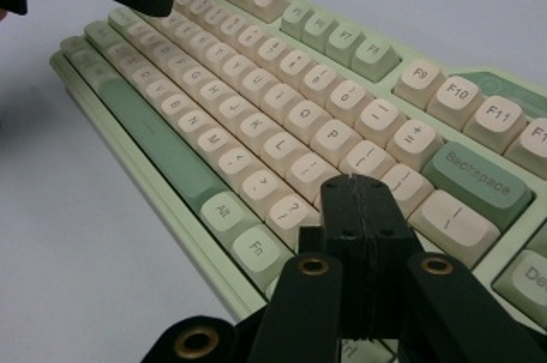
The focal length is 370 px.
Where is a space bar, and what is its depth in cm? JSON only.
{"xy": [196, 184], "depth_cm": 16.3}
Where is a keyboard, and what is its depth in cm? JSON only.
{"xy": [249, 98], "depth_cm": 19.1}
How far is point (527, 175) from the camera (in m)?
0.14
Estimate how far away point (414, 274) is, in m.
0.06
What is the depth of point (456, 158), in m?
0.14
